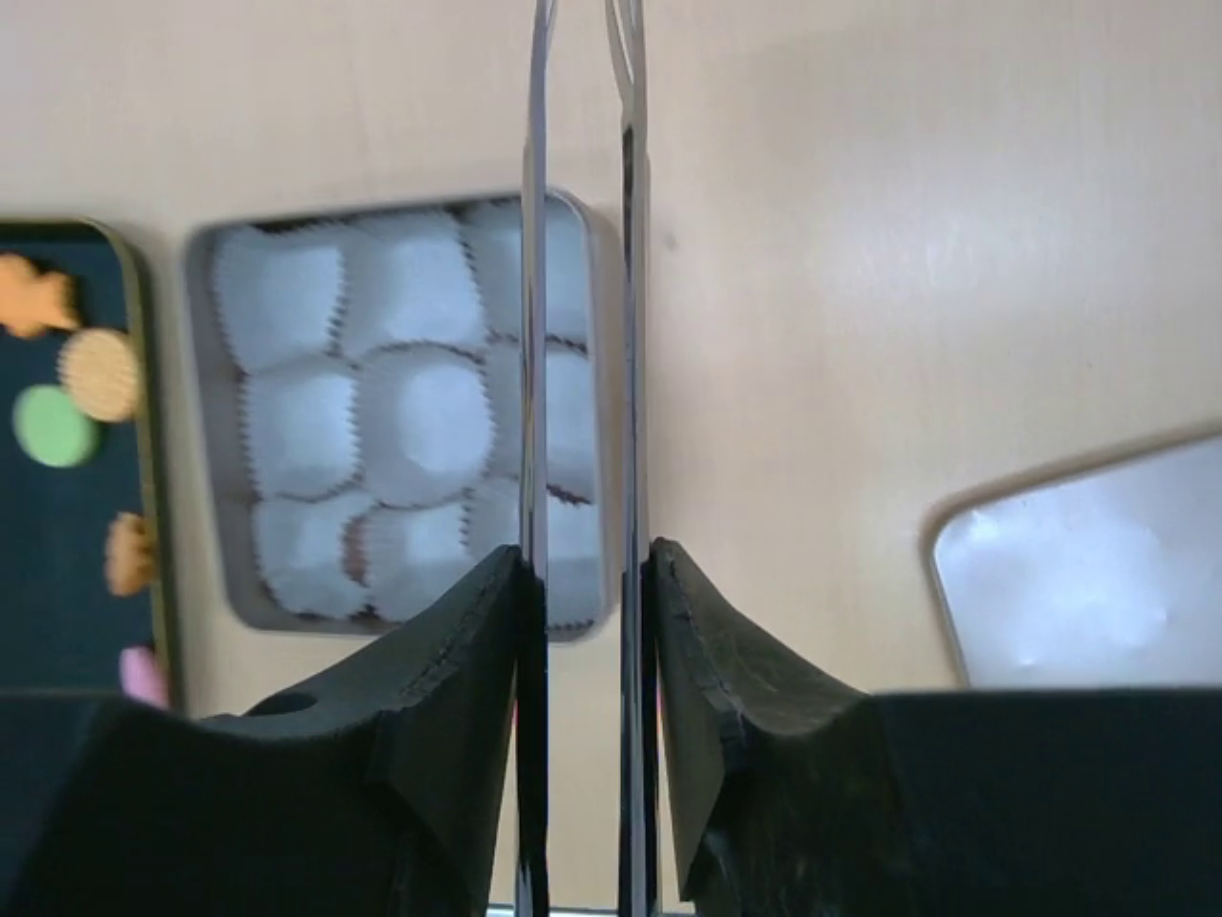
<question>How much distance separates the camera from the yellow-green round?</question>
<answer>15.7 in</answer>
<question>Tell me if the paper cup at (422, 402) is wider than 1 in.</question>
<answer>yes</answer>
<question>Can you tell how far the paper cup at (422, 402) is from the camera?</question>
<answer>13.7 in</answer>
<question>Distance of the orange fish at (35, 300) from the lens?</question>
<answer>15.2 in</answer>
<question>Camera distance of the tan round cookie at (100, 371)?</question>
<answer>15.1 in</answer>
